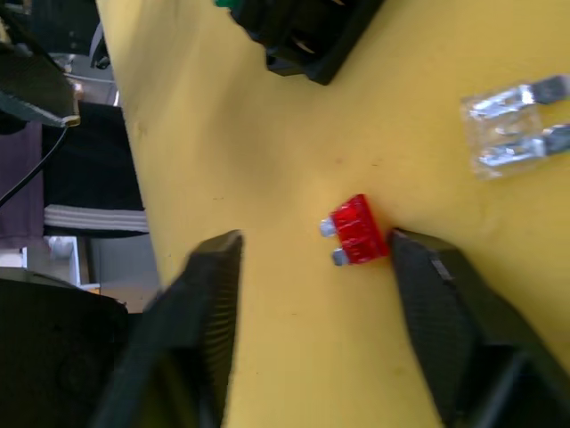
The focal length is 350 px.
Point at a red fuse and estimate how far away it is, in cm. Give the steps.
Pixel: (351, 222)
Edge pixels: (339, 206), (365, 262)
Size in the image = sqrt((365 - 339)^2 + (262 - 206)^2) = 62 px
True size: about 1.9 cm
Depth = focal length * true size / size in the image = 350 * 1.9 / 62 = 10.7 cm
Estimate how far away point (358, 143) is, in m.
0.106
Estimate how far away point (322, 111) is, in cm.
11.8
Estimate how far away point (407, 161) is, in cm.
9.3
